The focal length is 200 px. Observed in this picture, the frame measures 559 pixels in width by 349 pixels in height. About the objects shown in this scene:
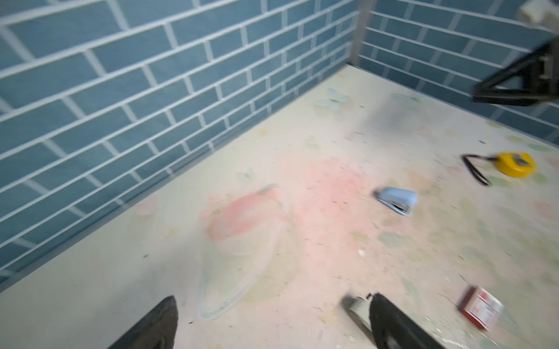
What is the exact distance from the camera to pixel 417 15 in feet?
1.872

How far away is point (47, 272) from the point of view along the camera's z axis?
14.70 inches

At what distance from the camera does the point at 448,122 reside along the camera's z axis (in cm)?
53.4

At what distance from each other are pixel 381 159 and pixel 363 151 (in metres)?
0.044

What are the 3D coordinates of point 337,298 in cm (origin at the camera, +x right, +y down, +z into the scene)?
(10.7, 16.6, 32.1)

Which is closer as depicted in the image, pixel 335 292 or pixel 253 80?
pixel 335 292

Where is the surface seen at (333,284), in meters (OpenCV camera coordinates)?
(0.105, 0.149, 0.333)

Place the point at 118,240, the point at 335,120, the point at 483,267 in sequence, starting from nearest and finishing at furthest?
the point at 483,267, the point at 118,240, the point at 335,120

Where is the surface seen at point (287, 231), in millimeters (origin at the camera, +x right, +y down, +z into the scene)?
(30, 77, 389)

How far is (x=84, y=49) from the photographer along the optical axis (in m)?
0.280

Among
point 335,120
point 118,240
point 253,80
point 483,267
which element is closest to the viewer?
point 483,267

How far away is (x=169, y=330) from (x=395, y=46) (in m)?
0.873

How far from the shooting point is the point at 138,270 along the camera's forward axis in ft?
1.200

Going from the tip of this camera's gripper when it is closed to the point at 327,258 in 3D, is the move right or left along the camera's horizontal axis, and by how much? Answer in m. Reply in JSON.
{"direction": "right", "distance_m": 0.102}

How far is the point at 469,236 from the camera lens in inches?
14.38

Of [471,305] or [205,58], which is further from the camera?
[205,58]

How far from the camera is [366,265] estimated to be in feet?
1.137

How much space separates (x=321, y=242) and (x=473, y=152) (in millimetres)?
443

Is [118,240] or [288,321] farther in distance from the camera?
[118,240]

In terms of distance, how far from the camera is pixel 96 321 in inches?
12.77

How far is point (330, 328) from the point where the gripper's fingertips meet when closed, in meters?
0.269

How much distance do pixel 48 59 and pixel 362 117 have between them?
633mm

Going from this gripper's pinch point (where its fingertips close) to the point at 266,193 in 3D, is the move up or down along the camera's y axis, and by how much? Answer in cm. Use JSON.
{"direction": "up", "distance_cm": 4.4}

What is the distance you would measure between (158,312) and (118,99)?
0.389 meters

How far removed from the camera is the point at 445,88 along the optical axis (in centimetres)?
61.6

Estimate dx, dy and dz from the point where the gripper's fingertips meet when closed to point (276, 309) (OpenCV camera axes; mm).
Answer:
(8, 129, 224)

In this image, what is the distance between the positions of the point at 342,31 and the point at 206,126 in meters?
0.540
